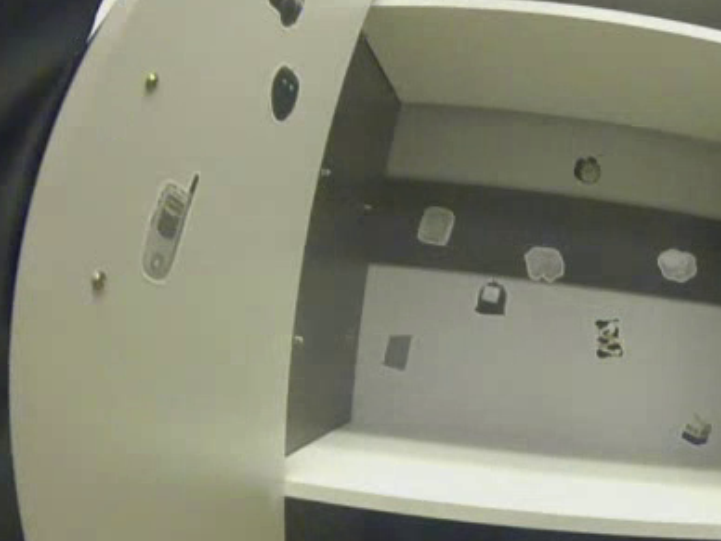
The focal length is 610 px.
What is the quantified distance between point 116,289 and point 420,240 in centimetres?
50.4

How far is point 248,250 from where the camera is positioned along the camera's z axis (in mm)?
374

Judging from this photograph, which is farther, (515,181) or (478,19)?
(515,181)

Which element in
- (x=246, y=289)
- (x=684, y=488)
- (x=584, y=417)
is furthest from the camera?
(x=584, y=417)

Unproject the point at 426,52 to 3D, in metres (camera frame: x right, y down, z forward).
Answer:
(0.049, -0.254, 0.578)

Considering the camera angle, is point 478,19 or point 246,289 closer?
point 246,289

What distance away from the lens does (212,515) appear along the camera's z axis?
33.3 cm

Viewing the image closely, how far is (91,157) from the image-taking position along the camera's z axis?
0.225 metres

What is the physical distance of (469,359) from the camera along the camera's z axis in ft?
2.258

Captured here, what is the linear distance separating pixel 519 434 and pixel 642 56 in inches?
19.53

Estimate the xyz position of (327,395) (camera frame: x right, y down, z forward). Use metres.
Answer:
(-0.037, 0.144, 0.614)

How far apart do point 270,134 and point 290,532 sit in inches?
13.56

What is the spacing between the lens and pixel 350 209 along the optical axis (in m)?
0.615

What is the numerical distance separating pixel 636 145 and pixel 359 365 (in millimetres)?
462

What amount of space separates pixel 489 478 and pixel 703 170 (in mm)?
512

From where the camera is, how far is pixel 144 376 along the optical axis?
27.6 cm

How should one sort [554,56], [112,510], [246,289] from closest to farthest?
1. [112,510]
2. [246,289]
3. [554,56]

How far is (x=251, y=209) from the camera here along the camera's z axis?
0.372 m

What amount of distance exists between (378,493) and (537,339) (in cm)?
33.9

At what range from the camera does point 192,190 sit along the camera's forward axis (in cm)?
30.7

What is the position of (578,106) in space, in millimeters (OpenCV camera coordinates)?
(232, -223, 633)

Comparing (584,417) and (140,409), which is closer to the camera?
(140,409)

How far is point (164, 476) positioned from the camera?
288 millimetres
